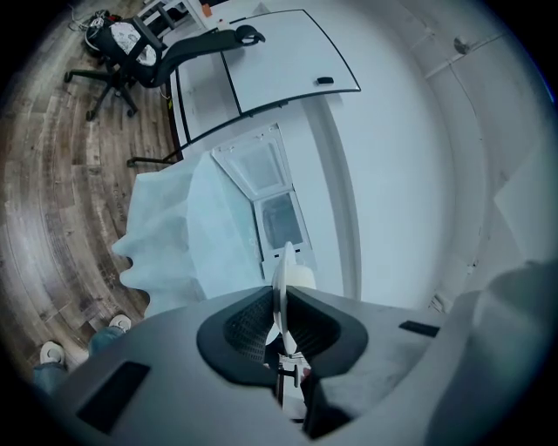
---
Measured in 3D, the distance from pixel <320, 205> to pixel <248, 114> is 0.920m.
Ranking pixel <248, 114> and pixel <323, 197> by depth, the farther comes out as pixel <323, 197>.
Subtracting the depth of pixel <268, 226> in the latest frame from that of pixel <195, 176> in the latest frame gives -0.395m.
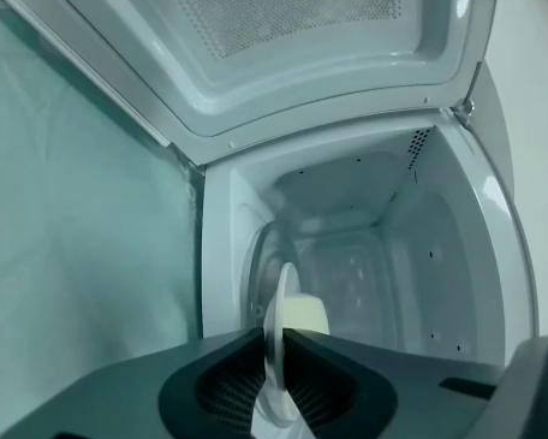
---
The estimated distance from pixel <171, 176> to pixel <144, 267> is 0.082m.
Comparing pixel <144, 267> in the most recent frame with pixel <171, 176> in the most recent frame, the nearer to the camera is pixel <144, 267> in the most recent frame.
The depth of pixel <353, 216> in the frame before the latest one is 1.088m.
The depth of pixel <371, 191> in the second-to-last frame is 0.958m.
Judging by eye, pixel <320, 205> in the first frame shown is 1.160m from the camera.
